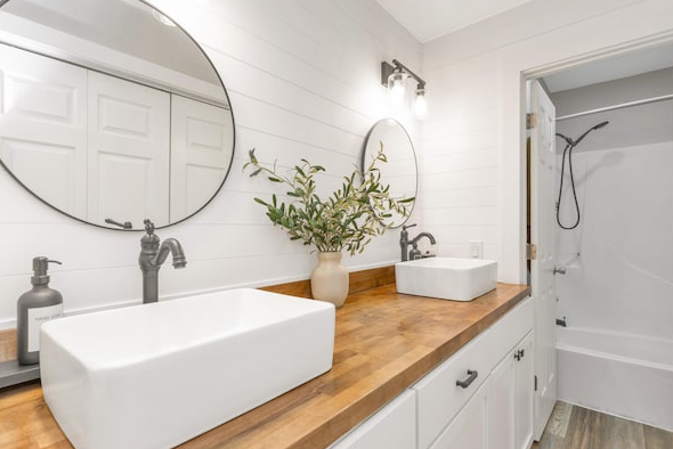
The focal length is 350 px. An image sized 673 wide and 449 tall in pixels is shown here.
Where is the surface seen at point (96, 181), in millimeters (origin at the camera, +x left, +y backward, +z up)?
(576, -844, 102)

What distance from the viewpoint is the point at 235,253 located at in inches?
44.9

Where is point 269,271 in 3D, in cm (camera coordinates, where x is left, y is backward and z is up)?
(24, -125, -17)

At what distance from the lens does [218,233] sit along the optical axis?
3.60ft

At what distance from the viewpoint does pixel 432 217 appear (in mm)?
2142

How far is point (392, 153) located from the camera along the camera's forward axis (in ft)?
6.20

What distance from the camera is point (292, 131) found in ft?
4.41

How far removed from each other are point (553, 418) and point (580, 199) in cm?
181

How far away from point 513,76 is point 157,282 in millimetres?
1920

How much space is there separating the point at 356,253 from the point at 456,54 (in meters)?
1.36

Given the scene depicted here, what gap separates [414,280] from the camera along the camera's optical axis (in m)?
1.58

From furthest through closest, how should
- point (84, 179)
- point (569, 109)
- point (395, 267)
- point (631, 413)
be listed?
point (569, 109) → point (631, 413) → point (395, 267) → point (84, 179)

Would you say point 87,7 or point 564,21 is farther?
point 564,21

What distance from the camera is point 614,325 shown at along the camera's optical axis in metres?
2.86

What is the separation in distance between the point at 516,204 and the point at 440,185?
1.42ft

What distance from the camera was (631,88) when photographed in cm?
275

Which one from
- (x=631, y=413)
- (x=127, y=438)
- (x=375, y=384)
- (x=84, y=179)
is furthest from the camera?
(x=631, y=413)

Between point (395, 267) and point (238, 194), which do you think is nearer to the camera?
point (238, 194)

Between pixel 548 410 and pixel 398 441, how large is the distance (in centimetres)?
195

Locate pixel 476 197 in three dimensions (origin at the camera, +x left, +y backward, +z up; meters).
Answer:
(-0.78, -1.98, 0.15)

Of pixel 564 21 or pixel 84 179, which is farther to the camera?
pixel 564 21

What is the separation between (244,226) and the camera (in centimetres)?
117

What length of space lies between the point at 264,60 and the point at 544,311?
1991 millimetres
